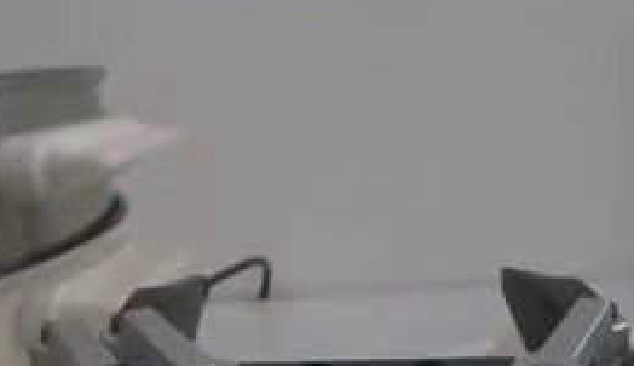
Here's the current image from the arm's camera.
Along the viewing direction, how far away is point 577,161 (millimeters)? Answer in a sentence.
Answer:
The camera is 668 mm from point 577,161.
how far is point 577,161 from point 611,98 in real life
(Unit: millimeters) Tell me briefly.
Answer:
roughly 59 mm
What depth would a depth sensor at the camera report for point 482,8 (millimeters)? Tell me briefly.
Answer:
643 mm or so.
